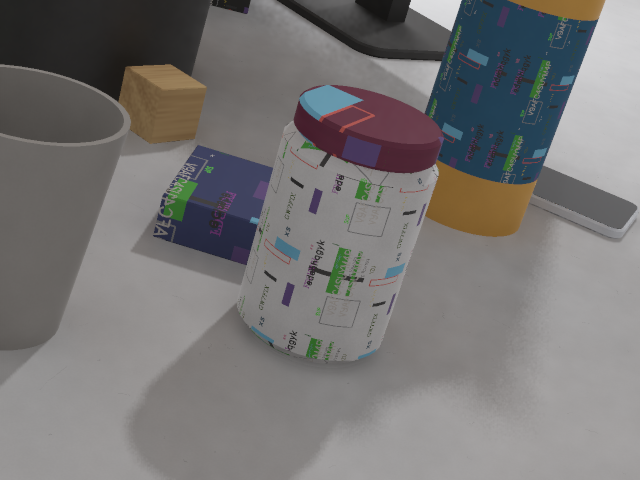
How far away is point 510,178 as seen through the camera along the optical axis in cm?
77.5

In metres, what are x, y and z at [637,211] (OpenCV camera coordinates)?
(0.243, -0.022, 0.898)

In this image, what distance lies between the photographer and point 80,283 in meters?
0.594

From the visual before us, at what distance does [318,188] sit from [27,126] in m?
0.138

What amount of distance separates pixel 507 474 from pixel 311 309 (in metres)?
0.120

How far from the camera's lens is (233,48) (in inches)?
40.02

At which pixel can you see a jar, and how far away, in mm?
(339,223), 547 mm

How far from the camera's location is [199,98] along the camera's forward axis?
790 millimetres

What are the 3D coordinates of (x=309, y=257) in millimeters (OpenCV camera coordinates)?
(-5, 8, 557)

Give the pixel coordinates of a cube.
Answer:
(162,102)

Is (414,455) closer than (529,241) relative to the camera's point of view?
Yes

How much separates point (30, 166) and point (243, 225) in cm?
19.3

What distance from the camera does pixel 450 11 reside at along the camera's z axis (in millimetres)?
1372

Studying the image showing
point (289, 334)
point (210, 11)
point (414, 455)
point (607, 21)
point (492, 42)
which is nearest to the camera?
point (414, 455)

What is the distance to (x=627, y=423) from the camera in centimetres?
61.7

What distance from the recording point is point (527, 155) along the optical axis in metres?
0.772

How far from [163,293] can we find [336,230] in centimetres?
11.1

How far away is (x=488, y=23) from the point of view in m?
0.739

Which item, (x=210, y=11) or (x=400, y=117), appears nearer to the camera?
(x=400, y=117)
